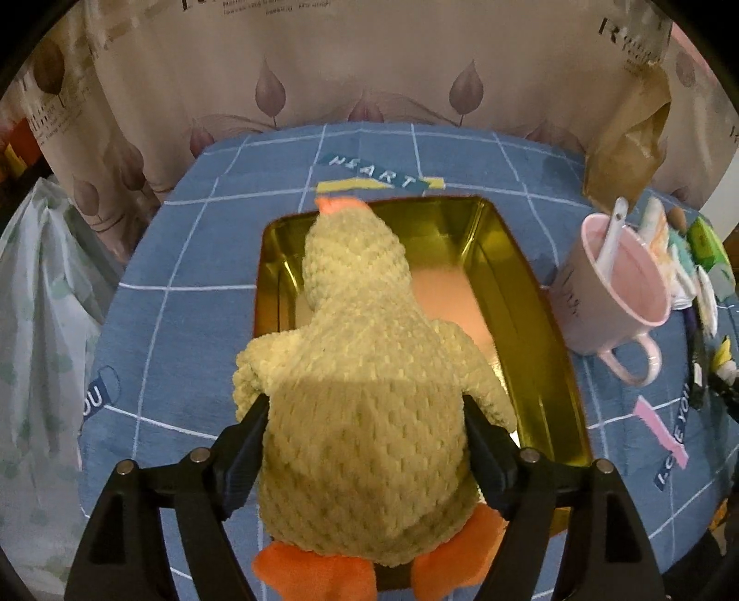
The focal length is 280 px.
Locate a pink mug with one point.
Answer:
(614, 287)

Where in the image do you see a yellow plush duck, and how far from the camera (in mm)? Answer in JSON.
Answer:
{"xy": [360, 389], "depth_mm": 85}

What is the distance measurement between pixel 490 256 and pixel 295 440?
0.194 metres

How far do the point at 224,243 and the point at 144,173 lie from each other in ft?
0.988

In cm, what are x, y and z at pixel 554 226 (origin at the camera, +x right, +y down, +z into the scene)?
(20.0, -9.7, 23.8)

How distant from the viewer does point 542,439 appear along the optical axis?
0.147m

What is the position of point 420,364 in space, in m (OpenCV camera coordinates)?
(0.019, 0.016, 0.093)

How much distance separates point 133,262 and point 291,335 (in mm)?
269

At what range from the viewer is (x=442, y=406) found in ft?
0.291

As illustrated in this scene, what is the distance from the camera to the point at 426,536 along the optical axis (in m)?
0.074

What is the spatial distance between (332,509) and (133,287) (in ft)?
0.949

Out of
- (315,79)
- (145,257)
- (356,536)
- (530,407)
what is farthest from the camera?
(315,79)

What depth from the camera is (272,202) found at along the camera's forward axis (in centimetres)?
26.9

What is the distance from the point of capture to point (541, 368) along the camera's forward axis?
157 mm

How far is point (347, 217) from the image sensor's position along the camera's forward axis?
0.133 m

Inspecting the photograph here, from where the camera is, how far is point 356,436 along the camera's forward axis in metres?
0.079

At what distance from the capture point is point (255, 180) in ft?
0.947

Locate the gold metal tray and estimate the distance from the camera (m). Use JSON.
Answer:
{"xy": [527, 296], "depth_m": 0.165}

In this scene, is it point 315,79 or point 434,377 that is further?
point 315,79

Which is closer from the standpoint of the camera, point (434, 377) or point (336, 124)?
point (434, 377)
